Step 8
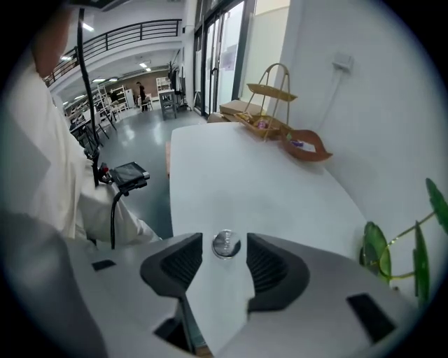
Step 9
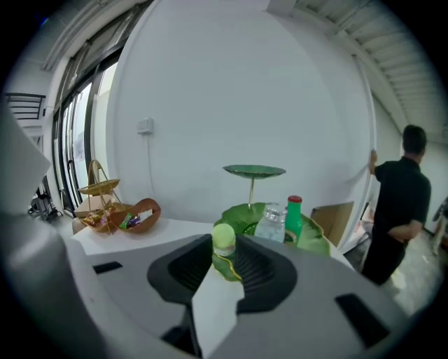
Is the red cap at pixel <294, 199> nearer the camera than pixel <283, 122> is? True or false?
true
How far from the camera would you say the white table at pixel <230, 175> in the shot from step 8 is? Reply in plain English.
Seen from the camera, the white table at pixel <230, 175> in the shot from step 8 lies at a depth of 29.4 cm.
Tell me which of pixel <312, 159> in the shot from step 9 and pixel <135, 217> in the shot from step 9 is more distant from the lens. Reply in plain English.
Of pixel <312, 159> in the shot from step 9 and pixel <135, 217> in the shot from step 9, the more remote from the camera is pixel <312, 159> in the shot from step 9.
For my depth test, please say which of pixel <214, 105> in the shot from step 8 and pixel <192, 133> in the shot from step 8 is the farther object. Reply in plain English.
Depth comparison of pixel <214, 105> in the shot from step 8 and pixel <192, 133> in the shot from step 8: the farther is pixel <214, 105> in the shot from step 8.
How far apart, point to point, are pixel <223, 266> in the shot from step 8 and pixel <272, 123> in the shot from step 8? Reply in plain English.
The actual distance between pixel <223, 266> in the shot from step 8 and pixel <272, 123> in the shot from step 8 is close to 63.7 cm.
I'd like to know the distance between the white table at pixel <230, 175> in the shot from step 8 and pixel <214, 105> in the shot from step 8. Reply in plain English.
Straight-line distance, the white table at pixel <230, 175> in the shot from step 8 to pixel <214, 105> in the shot from step 8: 231.4 cm.
